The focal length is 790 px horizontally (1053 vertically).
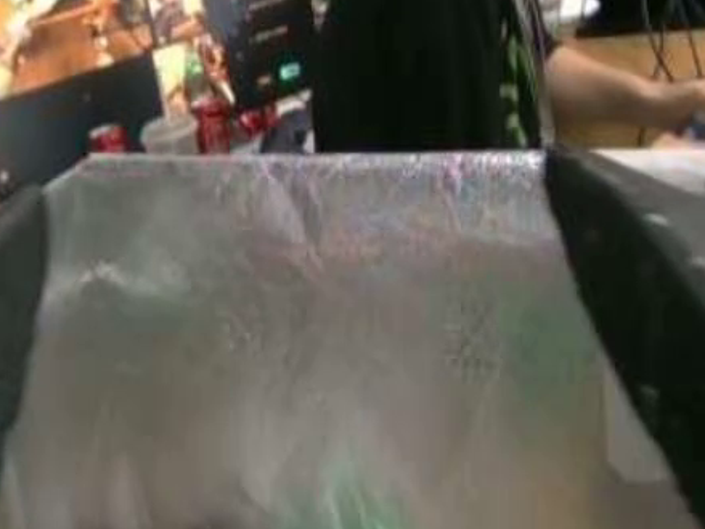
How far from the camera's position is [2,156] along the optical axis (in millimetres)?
1173

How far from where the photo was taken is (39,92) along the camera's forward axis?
3.908 ft

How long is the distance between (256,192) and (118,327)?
0.330 feet

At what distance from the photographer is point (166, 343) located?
40.9cm

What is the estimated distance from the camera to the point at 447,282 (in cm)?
34.5

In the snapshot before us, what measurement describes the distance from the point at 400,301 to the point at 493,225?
5.1 cm

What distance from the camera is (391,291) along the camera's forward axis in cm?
35.7

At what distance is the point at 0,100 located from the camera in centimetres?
116.0

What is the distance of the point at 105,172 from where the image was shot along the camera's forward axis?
0.41 metres

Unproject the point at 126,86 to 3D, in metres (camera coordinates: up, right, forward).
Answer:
(0.222, -0.379, 1.259)

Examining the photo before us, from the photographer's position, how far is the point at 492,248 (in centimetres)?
33.2

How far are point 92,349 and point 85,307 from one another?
0.056 feet

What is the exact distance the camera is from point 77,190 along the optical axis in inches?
16.13

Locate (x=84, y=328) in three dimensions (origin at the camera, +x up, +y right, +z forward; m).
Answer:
(-0.027, -0.144, 0.407)

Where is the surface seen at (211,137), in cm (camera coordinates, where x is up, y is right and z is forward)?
(16.3, -24.5, 132.6)
